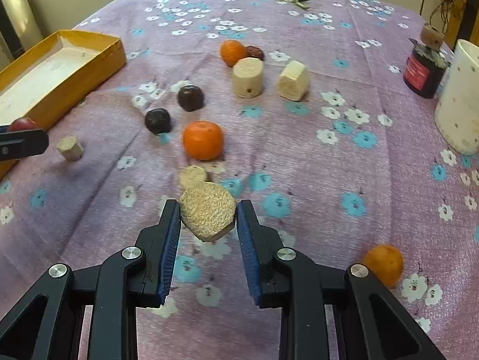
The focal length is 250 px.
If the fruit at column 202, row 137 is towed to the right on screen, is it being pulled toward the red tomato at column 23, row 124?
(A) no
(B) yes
A
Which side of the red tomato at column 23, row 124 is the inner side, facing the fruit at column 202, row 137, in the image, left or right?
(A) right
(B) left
A
